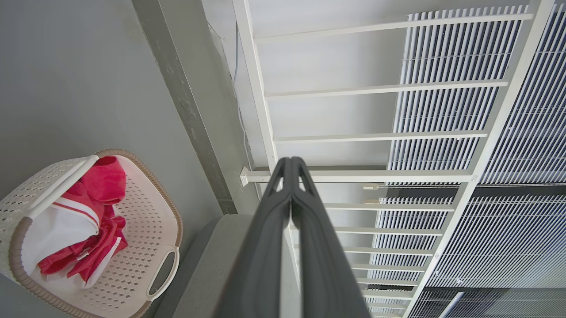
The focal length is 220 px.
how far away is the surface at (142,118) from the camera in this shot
Around 56.4 centimetres.
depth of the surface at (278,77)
Around 98.6 centimetres.
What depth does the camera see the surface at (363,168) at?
Around 115.6 centimetres.
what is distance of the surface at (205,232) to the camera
Around 72.1 centimetres.
